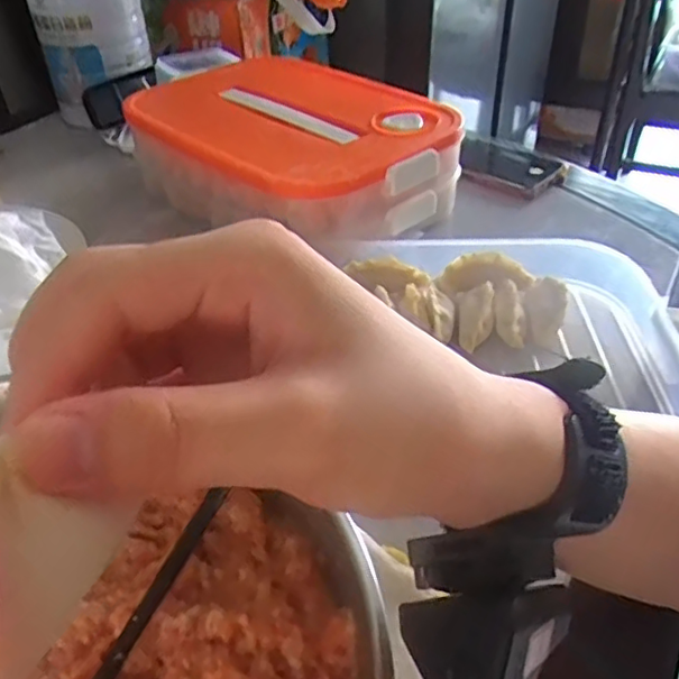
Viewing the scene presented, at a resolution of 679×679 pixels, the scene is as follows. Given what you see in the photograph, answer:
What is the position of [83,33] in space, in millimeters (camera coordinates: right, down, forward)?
(-286, -342, 735)

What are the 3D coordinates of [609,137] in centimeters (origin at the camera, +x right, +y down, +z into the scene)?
(87.9, -65.7, 217.5)

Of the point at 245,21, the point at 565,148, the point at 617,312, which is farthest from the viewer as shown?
the point at 565,148

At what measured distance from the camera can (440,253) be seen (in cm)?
51.4

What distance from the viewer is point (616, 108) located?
1.995 m

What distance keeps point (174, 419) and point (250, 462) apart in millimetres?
17

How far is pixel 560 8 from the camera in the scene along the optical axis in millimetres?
1561

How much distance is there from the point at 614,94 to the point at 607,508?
76.39 inches

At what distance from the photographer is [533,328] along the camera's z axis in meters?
0.467

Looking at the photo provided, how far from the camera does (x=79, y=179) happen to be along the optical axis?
30.47 inches

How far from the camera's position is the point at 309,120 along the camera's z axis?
23.18 inches

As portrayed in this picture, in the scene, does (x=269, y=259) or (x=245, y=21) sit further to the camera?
(x=245, y=21)

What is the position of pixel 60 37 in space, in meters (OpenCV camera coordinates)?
(-0.314, -0.339, 0.739)

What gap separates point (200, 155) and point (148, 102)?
0.119 meters

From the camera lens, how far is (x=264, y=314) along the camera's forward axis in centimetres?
14.6

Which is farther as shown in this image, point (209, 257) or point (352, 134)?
point (352, 134)

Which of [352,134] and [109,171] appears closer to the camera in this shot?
[352,134]

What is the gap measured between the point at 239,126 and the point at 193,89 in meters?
0.100

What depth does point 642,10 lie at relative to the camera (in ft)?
4.845

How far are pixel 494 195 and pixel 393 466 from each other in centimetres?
55.6

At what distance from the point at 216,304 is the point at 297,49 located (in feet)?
3.210

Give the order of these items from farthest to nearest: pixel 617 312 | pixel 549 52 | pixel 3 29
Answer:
pixel 549 52 → pixel 3 29 → pixel 617 312

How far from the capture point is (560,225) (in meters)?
0.623
